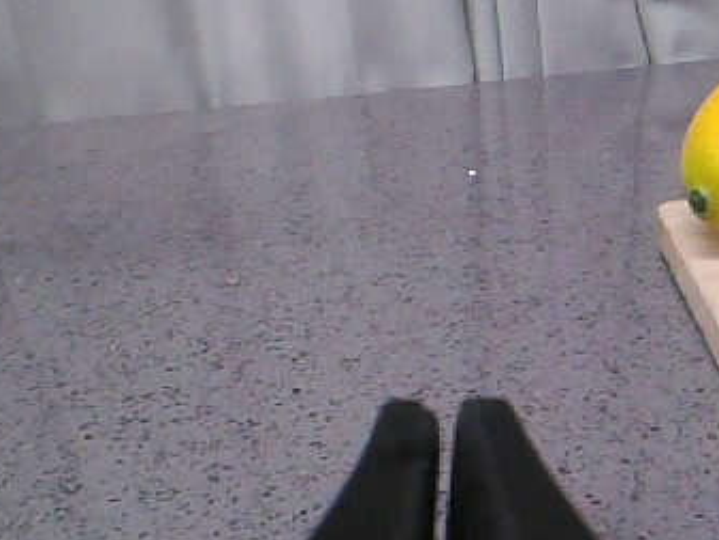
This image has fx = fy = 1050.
Say the depth of the spot at pixel (562, 348).
Answer:
36.1 cm
what depth is the spot at pixel (355, 103) at
Answer:
71.6 cm
how far apart the spot at pixel (355, 103) and the spot at pixel (664, 169)
Answer:
26.2 cm
Determine whether the spot at pixel (163, 440) or the spot at pixel (459, 80) is closer to the camera.
Answer:
the spot at pixel (163, 440)
